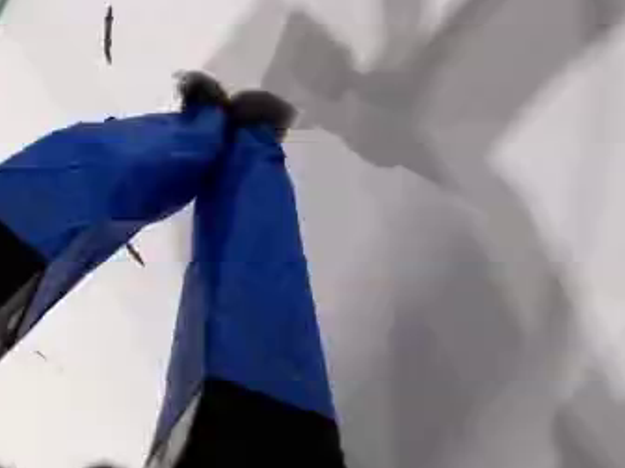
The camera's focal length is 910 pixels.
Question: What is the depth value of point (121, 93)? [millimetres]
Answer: Approx. 201 millimeters.

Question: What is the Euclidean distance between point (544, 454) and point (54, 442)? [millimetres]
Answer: Approx. 128 millimeters.

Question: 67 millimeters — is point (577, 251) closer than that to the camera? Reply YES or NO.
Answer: NO.

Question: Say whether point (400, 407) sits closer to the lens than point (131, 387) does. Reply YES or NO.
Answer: YES.

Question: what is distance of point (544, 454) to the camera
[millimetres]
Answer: Approx. 174 millimeters.

